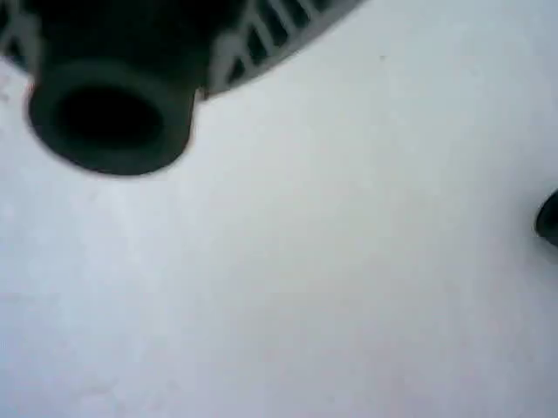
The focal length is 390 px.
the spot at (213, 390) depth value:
10.4 in
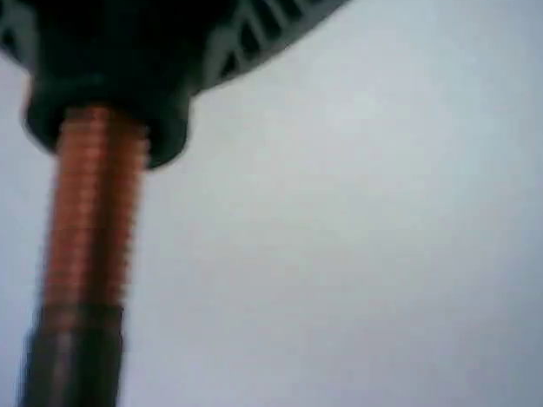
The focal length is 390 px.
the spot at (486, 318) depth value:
8.6 in
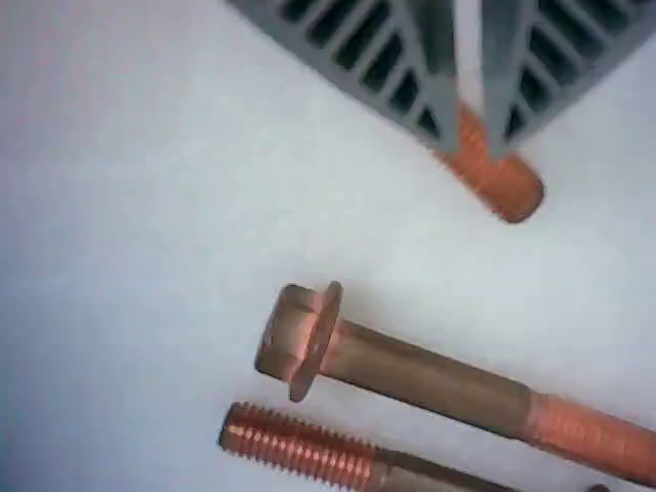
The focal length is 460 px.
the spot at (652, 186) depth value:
7.1 in
